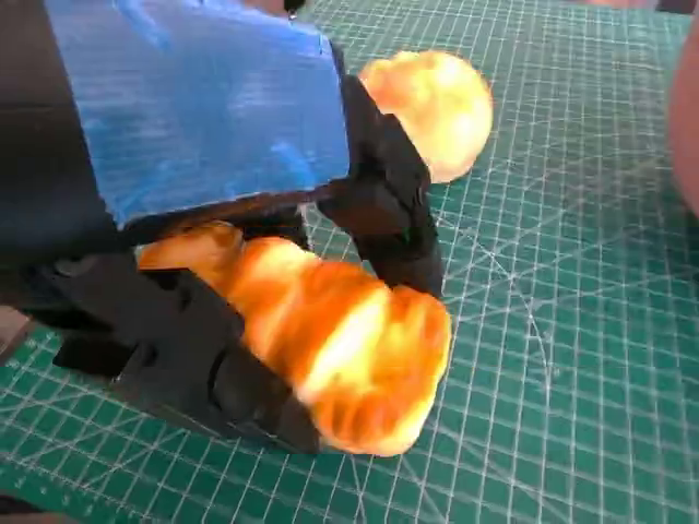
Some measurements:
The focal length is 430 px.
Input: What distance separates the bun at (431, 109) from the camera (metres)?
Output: approx. 0.199 m
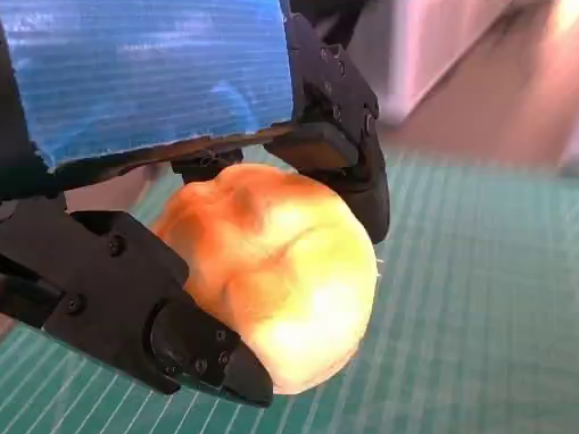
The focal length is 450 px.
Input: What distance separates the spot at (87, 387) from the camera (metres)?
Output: approx. 0.196 m
